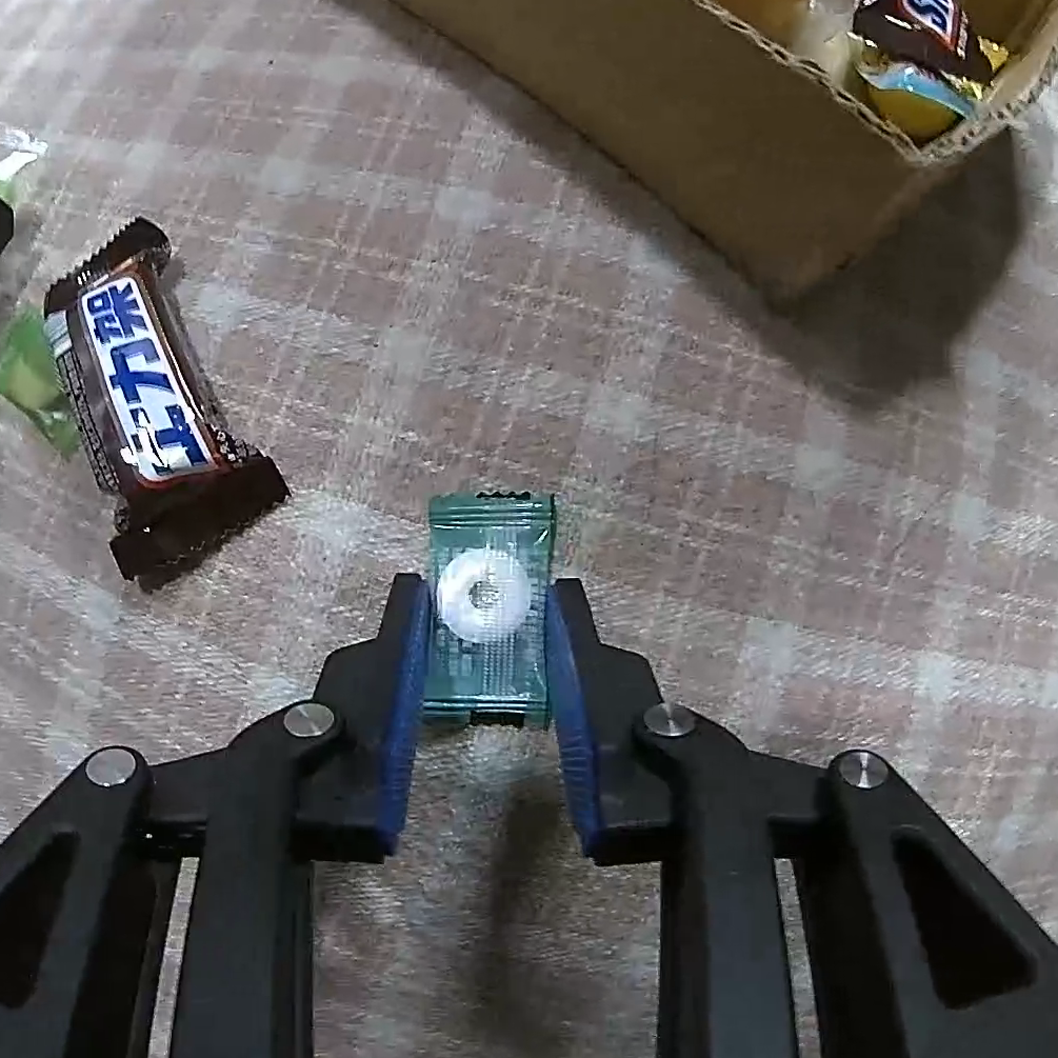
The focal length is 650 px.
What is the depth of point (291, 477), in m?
0.135
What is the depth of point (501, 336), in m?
0.139
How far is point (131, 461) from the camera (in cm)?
11.8
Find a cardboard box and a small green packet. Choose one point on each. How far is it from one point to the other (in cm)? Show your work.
Cardboard box: pixel (781, 167), depth ≈ 10.0 cm
Small green packet: pixel (488, 543), depth ≈ 12.6 cm
Gap in the image plane ≈ 8.6 cm
Depth gap = 12.6 − 10.0 = 2.6 cm
Total distance = √(gap in the image plane² + depth gap²) = √(8.6² + 2.6²) = 9.0 cm
